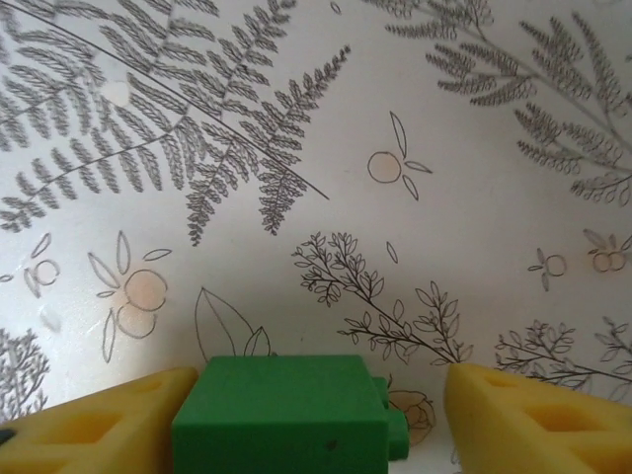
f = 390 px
Give the distance from the end effector fingertips to the green brick located at (282, 420). In metres, please. Round it.
0.03 metres

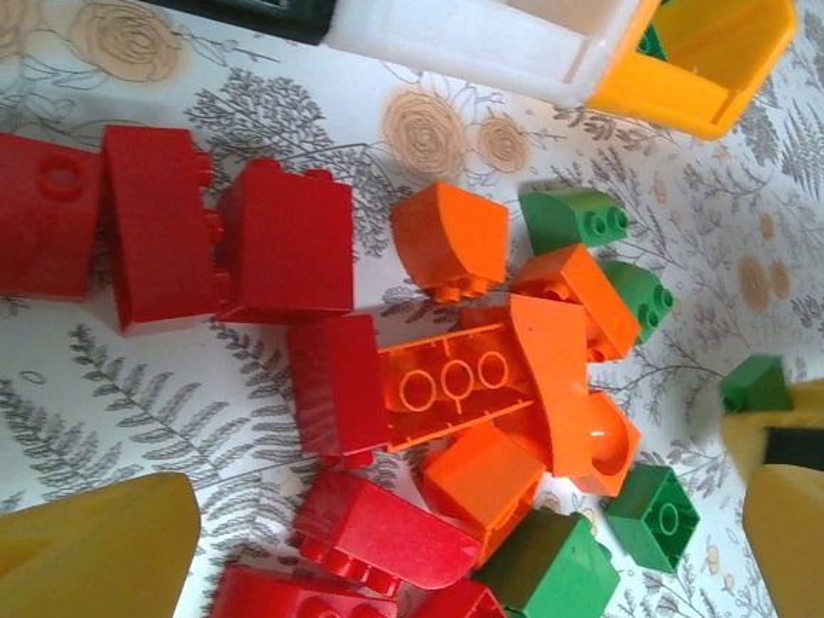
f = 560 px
Give the distance from the end effector fingertips to the white bin located at (484, 13). In metres, please. Round it.
0.17 metres

